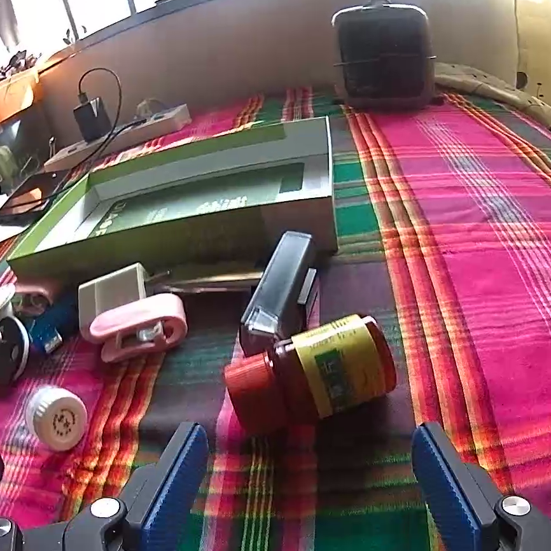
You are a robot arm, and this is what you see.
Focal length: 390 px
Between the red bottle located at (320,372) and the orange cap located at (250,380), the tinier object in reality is the orange cap.
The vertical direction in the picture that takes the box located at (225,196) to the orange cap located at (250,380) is down.
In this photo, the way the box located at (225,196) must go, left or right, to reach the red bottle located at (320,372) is right.
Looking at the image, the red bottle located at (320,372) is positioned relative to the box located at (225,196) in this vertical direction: down.
